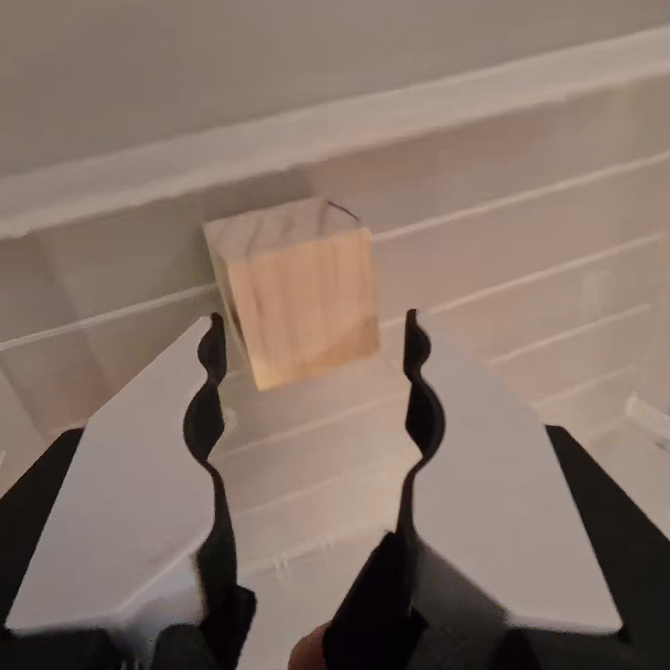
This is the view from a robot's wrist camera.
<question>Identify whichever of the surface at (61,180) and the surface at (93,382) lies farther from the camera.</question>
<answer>surface at (93,382)</answer>
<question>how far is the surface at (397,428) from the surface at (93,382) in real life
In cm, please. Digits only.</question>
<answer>12.6</answer>
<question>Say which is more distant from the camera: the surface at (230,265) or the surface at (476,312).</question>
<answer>surface at (476,312)</answer>
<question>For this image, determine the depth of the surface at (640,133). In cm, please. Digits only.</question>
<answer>20.0</answer>
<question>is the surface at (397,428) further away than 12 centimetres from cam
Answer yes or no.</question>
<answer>Yes.</answer>
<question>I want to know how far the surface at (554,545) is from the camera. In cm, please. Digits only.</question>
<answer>7.0</answer>
